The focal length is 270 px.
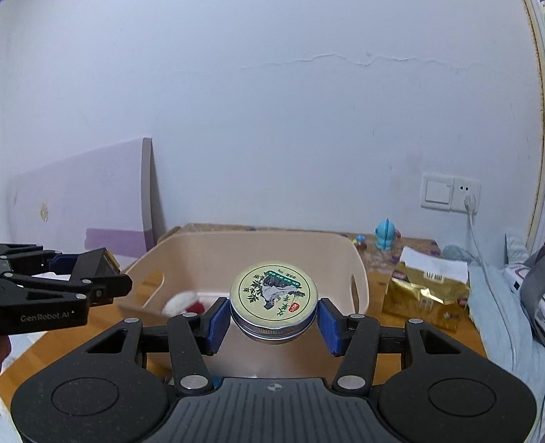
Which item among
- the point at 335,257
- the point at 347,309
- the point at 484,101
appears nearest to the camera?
the point at 347,309

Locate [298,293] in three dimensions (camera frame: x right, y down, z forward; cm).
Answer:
(1.3, 3.7, 13.5)

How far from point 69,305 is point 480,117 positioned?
79.9 cm

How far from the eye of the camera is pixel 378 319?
37.0cm

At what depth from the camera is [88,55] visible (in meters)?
0.716

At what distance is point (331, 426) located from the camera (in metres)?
0.040

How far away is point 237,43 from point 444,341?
0.754 meters

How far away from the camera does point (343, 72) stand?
555 millimetres

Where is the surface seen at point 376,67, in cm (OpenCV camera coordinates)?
(24.6, -37.4, 52.7)

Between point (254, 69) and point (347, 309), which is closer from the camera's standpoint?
point (347, 309)

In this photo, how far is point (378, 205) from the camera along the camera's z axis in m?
0.642

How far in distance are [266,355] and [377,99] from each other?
1.935 feet

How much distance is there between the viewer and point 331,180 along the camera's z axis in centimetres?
65.7

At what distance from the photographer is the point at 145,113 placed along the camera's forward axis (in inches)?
28.94

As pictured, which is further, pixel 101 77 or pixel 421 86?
pixel 101 77

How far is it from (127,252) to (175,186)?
280mm

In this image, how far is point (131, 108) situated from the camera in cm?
74.5

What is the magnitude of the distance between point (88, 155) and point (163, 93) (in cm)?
39.6

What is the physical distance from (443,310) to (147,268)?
43.9cm

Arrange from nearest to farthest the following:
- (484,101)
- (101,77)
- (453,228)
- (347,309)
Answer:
(347,309)
(484,101)
(453,228)
(101,77)

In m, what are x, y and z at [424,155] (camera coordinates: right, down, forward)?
(0.371, -0.168, 0.565)

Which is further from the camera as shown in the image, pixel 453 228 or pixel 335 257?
pixel 453 228

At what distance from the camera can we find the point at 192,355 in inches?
2.64
